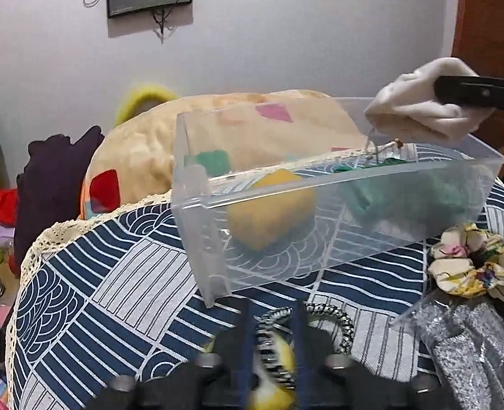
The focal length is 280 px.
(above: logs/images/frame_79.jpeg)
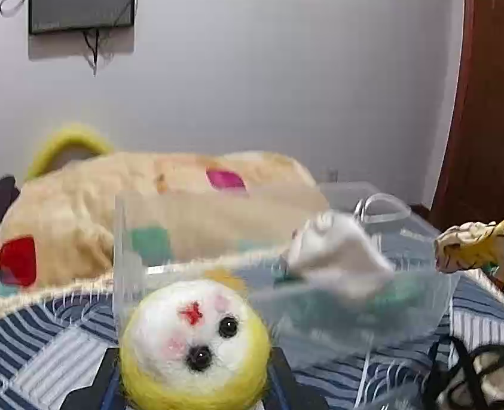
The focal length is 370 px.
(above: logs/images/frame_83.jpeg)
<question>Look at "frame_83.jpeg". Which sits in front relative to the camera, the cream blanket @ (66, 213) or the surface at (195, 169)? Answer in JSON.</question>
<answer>{"estimate": "cream blanket @ (66, 213)"}</answer>
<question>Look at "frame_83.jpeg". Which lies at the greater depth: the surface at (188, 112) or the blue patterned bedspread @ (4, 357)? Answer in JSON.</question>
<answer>{"estimate": "surface at (188, 112)"}</answer>
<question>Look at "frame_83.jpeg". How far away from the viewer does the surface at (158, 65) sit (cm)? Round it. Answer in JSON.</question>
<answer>{"estimate_cm": 138}</answer>
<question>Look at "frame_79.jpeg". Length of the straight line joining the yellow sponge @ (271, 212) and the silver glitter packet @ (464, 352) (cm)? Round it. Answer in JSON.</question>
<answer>{"estimate_cm": 13}</answer>
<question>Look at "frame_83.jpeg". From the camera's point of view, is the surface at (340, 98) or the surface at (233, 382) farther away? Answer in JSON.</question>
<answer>{"estimate": "surface at (340, 98)"}</answer>
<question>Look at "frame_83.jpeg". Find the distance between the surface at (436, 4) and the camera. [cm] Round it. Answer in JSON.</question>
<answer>{"estimate_cm": 181}</answer>
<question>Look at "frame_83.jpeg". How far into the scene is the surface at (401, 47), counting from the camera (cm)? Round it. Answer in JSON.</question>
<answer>{"estimate_cm": 182}</answer>
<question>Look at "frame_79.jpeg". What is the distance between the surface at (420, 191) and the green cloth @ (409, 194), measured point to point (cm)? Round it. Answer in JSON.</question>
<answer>{"estimate_cm": 1}</answer>
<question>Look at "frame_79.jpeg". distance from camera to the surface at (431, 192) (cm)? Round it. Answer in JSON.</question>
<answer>{"estimate_cm": 16}</answer>
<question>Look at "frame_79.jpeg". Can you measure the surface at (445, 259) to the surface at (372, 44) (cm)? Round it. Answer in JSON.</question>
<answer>{"estimate_cm": 182}</answer>
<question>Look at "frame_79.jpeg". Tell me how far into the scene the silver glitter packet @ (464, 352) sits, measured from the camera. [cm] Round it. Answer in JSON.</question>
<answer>{"estimate_cm": 10}</answer>
